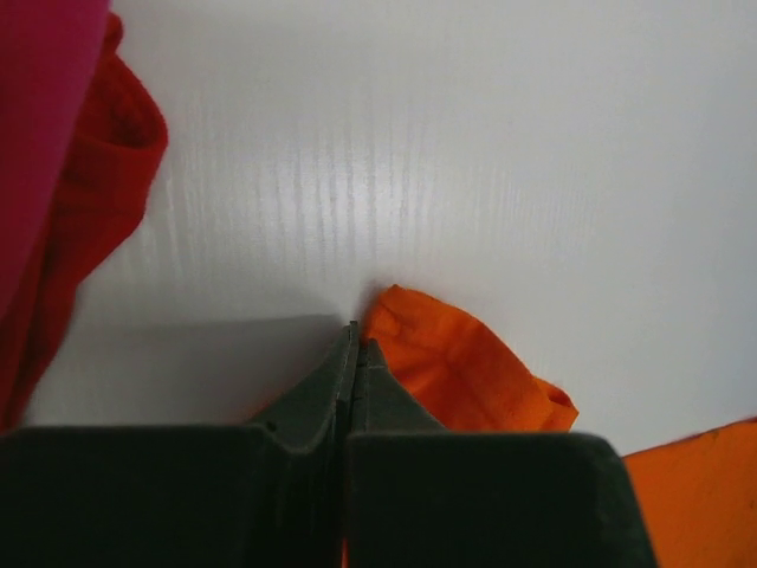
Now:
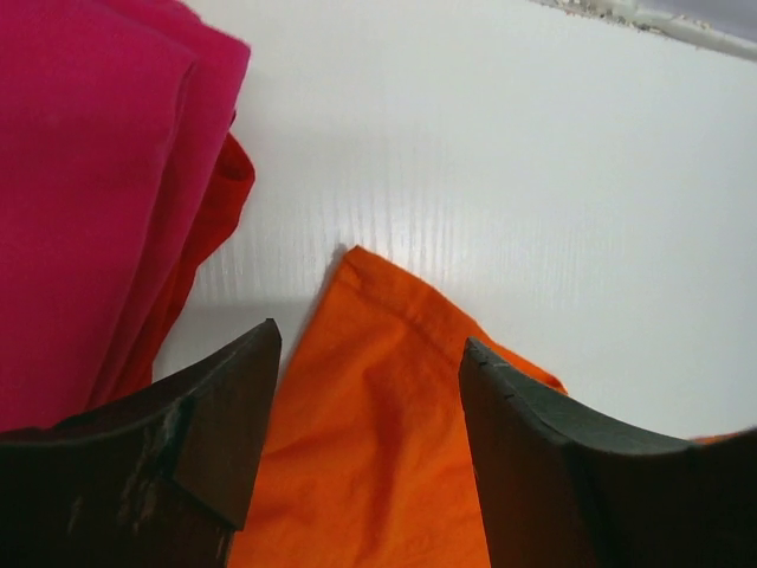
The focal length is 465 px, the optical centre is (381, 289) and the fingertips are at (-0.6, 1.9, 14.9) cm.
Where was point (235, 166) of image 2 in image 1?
[135, 120]
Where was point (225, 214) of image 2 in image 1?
[119, 202]
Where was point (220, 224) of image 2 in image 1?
[112, 216]
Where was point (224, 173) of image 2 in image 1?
[113, 133]
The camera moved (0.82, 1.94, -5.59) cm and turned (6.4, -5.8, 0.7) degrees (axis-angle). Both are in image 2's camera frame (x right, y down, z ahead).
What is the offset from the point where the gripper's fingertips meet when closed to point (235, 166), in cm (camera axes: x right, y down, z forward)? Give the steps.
In image 1: (135, 120)
Lens distortion: small
Corrected for the turn = (135, 120) rotated by (-6.4, 5.8, -0.7) degrees = (197, 185)
Disparity in x = 197 - 235 = -38 px
Pixels from centre = 197 - 381 = -184 px
Depth = (focal length · move right - pixels from centre · move ahead) / disparity = (465 · 0.82 - (-184) · (-5.59)) / (-38) = (381.3 - 1028.56) / (-38) = -647.26 / (-38) = 17.0 cm
Right of the camera = (x - centre x) · depth / focal length = (235 - 381) · 17.0 / 465 = -5.3 cm
Down from the camera = (y - centre y) · depth / focal length = (166 - 289) · 17.0 / 465 = -4.5 cm
From the fingertips = (right, down, depth) - fingertips = (-5.3, -4.5, 17.0) - (-0.6, 1.9, 14.9) = (-4.7, -6.4, 2.1) cm
Between the fingers? no
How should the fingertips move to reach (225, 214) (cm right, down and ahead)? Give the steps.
In image 1: (119, 202)
Lens distortion: small
Corrected for the turn = (119, 202) rotated by (-6.4, 5.8, -0.7) degrees = (180, 261)
Disparity in y = 261 - 214 = 47 px
Pixels from centre = 261 - 289 = -28 px
Depth = (focal length · move down - pixels from centre · move ahead) / disparity = (465 · 1.94 - (-28) · (-5.59)) / 47 = (902.1 - 156.52) / 47 = 745.58 / 47 = 15.9 cm
Right of the camera = (x - centre x) · depth / focal length = (225 - 381) · 15.9 / 465 = -5.3 cm
Down from the camera = (y - centre y) · depth / focal length = (214 - 289) · 15.9 / 465 = -2.6 cm
From the fingertips = (right, down, depth) - fingertips = (-5.3, -2.6, 15.9) - (-0.6, 1.9, 14.9) = (-4.7, -4.5, 1.0) cm
Between the fingers? no
